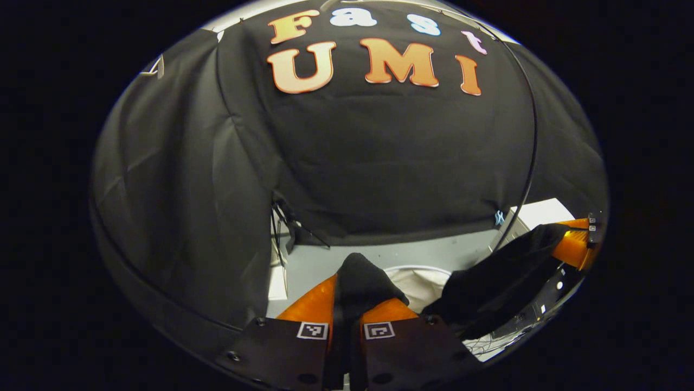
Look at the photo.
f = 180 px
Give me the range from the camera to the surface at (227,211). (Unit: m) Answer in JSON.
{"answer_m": 0.644}
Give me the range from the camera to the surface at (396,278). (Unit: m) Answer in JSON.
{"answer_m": 0.507}
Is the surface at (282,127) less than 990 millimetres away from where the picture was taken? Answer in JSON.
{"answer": true}
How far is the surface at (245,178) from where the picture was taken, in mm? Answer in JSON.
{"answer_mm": 731}
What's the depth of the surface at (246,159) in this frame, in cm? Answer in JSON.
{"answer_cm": 72.3}
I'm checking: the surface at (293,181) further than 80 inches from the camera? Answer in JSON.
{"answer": false}
